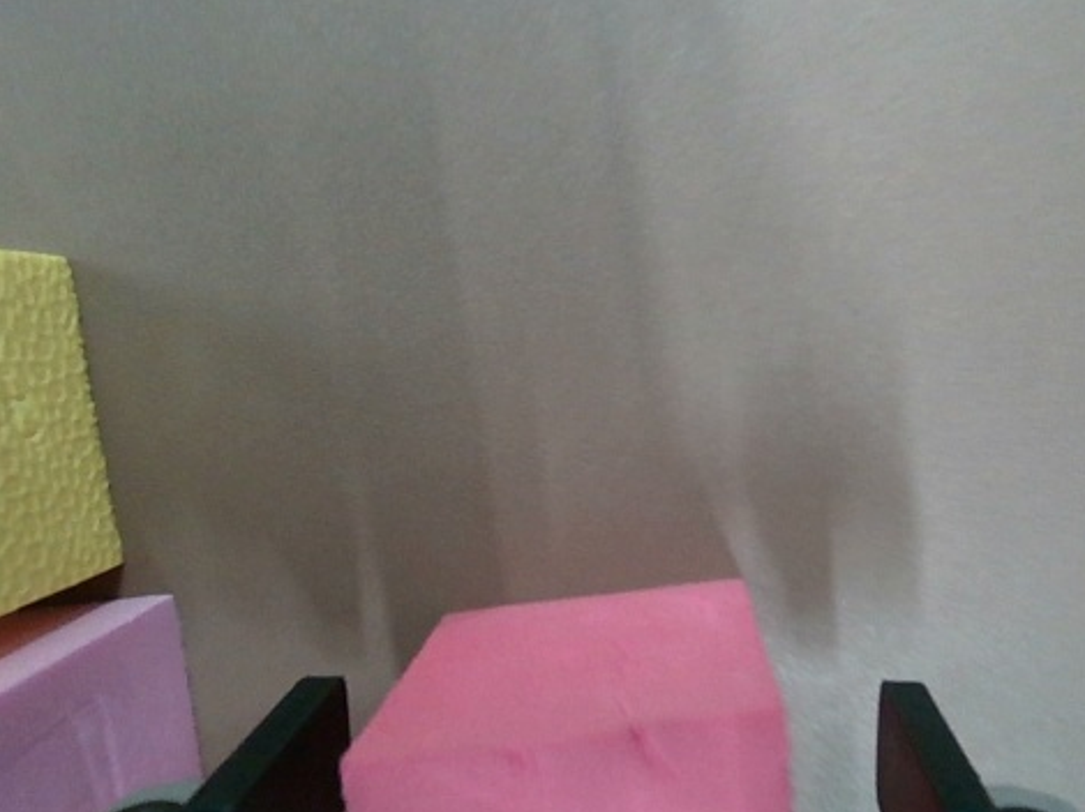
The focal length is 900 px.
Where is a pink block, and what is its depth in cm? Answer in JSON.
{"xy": [582, 764], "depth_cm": 11.3}
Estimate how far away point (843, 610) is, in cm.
17.6
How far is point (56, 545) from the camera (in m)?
0.156
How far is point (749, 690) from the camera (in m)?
0.122
